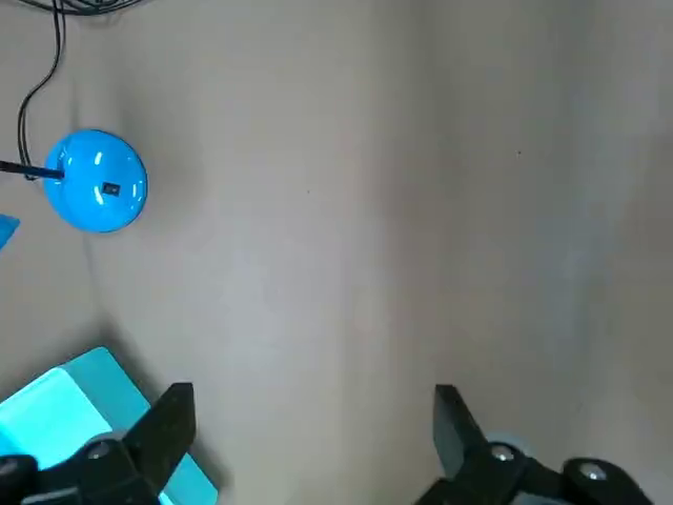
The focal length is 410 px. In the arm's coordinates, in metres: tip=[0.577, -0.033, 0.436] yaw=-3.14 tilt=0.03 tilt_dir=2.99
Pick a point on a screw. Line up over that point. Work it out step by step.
Screw: at (590, 470)
Going straight down, the gripper lands at: (329, 253)
Error right in the image ≈ 0.063 m
Error up in the image ≈ 0.013 m (measured parallel to the ground, though from here the point appears below the landing spot)
Image right, in the arm's axes = (cos(yaw), sin(yaw)) = (cos(-3.14), sin(-3.14)) = (-1.000, -0.002)
Image up, in the arm's axes = (-sin(yaw), cos(yaw)) = (0.002, -1.000)
Move = error right × image right + error up × image up = 0.063 × (-1.000, -0.002) + 0.013 × (0.002, -1.000) = (-0.063, -0.013) m
New position = tip + move = (0.577, -0.033) + (-0.063, -0.013) = (0.514, -0.046) m
Distance to move = √((-0.063)² + (-0.013)²) = 0.064 m
Lined up before moving (within 0.02 m)? 0.064 ≥ 0.02, so no
